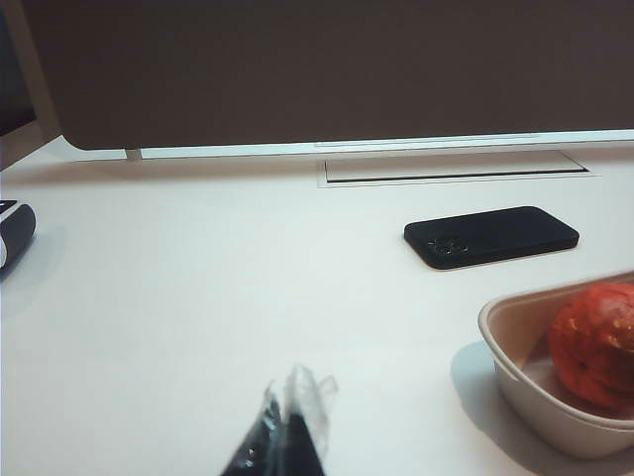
For the fingertips to be even with the lunchbox at [540, 409], the arm must advance 104 mm.
Centering the tool tip on the orange at [596, 342] calls for a sideways translation of 162 mm to the right.
The left/right displacement of the black phone at [490, 236] relative to the tool tip is 175 mm to the right.
Measured left/right from the fingertips, the lunchbox at [540, 409] sits 123 mm to the right.
Looking down the gripper's axis, the fingertips are behind the black phone at [490, 236] by 342 mm.
Along where the gripper points, the separation between its tips and the orange at [596, 342] is 133 mm.
